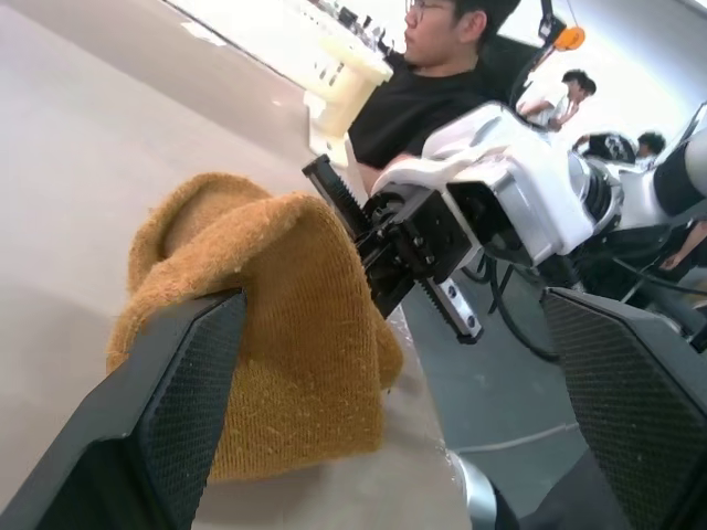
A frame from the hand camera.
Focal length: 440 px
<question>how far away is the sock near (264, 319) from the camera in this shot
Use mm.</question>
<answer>Approximately 120 mm.</answer>
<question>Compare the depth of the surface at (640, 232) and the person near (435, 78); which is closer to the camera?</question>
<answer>the surface at (640, 232)</answer>
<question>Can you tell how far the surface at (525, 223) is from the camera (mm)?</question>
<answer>Around 153 mm.</answer>
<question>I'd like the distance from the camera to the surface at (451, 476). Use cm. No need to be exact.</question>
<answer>The camera is 19 cm from the surface at (451, 476).</answer>
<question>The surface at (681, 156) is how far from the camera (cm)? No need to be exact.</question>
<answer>Depth: 30 cm.</answer>
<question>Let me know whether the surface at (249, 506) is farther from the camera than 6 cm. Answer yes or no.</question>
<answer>yes</answer>
